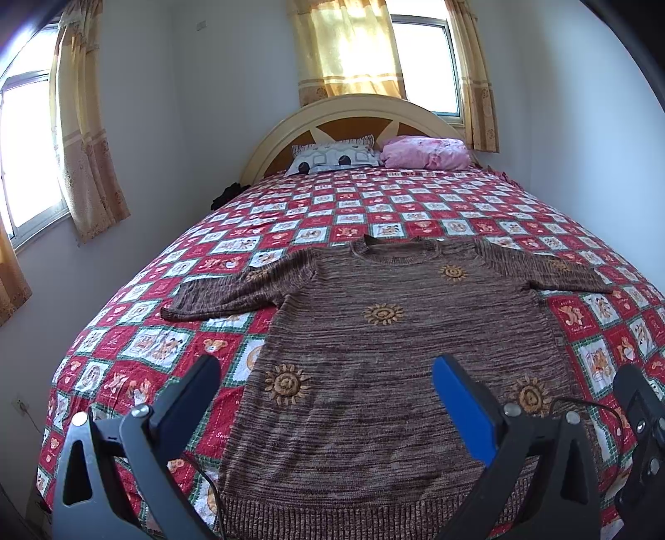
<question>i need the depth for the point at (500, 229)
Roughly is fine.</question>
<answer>55 centimeters.</answer>
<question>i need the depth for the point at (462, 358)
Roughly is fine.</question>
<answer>25 centimeters.</answer>
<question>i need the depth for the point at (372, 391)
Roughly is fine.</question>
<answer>25 centimeters.</answer>
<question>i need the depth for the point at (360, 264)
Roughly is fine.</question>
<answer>47 centimeters.</answer>
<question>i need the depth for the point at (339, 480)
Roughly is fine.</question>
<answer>17 centimeters.</answer>
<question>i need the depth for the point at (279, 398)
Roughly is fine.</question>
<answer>25 centimeters.</answer>
